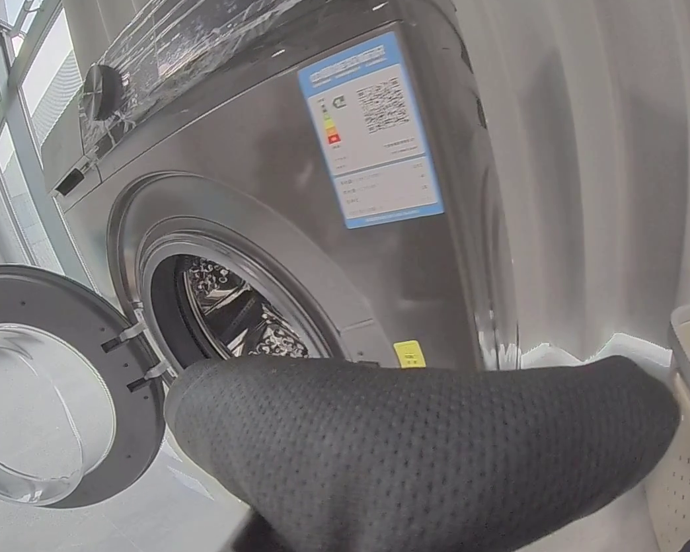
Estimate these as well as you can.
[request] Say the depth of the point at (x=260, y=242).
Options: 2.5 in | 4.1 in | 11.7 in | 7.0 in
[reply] 11.7 in
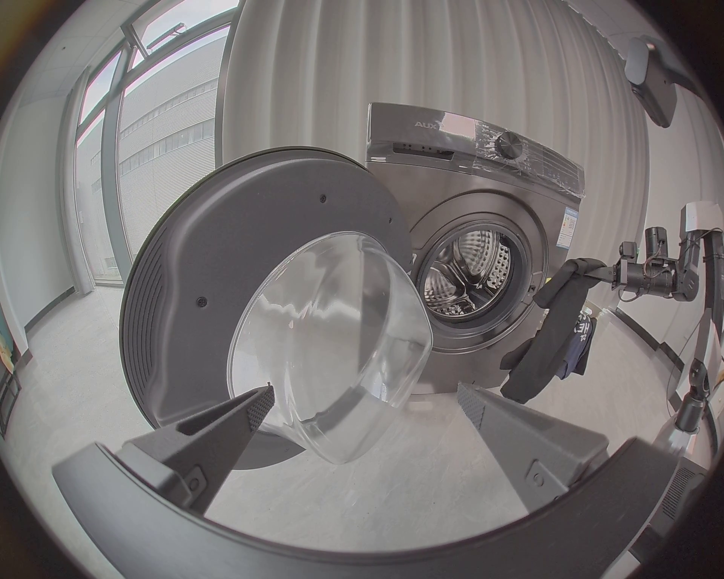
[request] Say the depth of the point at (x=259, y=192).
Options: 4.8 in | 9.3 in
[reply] 4.8 in
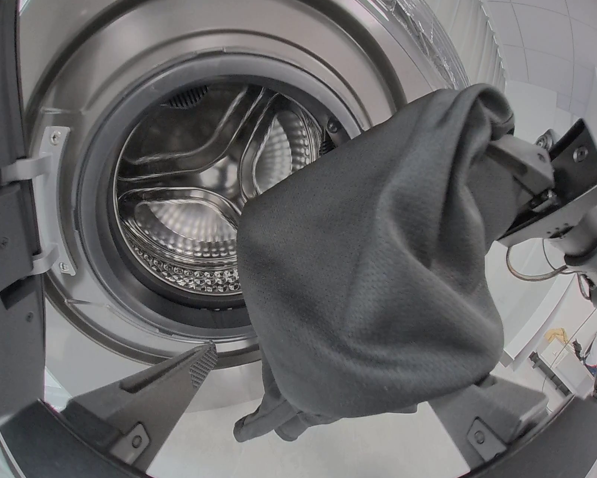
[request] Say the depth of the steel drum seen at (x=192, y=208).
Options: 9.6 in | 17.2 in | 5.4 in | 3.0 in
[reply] 17.2 in
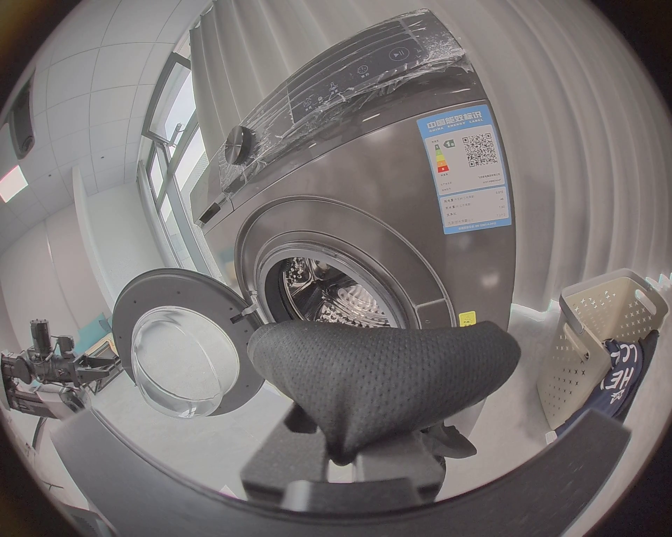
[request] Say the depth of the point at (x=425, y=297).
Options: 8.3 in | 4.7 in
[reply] 8.3 in
